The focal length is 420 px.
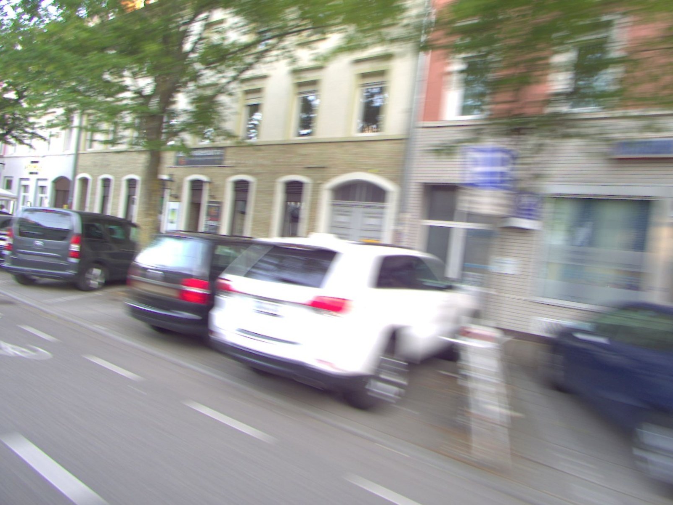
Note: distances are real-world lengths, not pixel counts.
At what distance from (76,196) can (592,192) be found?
23175mm

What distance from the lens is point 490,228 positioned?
5028mm

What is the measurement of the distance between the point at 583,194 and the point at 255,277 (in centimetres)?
776

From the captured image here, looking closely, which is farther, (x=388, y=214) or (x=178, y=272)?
(x=388, y=214)

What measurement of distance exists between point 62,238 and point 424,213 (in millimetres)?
8647

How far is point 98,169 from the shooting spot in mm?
21019

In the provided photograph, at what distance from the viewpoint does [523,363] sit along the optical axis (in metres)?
7.08

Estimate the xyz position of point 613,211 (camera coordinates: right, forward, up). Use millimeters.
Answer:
(5920, 8497, 833)

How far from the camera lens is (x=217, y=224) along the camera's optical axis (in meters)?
15.7

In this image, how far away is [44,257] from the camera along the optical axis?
9521 millimetres

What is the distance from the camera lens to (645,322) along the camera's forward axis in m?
3.99

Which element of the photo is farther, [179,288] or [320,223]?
[320,223]

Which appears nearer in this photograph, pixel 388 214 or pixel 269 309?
pixel 269 309

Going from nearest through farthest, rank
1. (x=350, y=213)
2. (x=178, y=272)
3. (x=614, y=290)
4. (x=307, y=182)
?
(x=178, y=272) < (x=614, y=290) < (x=350, y=213) < (x=307, y=182)

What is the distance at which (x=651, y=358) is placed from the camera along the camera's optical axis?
142 inches

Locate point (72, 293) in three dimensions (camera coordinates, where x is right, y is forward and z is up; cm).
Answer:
(-591, 973, -90)

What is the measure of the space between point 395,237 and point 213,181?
8.13 m

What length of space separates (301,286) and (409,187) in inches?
306

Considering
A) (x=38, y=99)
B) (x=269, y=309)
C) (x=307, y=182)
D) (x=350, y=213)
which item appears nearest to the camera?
(x=269, y=309)

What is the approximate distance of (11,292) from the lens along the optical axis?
30.1 feet

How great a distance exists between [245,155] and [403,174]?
21.1 ft

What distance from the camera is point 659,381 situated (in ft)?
11.2

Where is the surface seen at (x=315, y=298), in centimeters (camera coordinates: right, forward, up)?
(-19, 395, -42)
